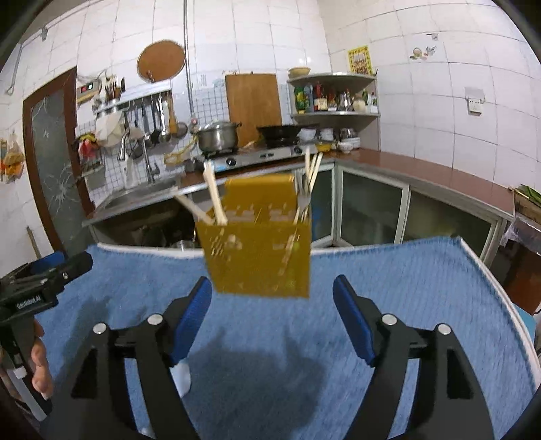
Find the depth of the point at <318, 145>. approximately 135.7 centimeters
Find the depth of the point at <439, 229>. approximately 74.6 centimeters
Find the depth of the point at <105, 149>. approximately 107.6 centimeters
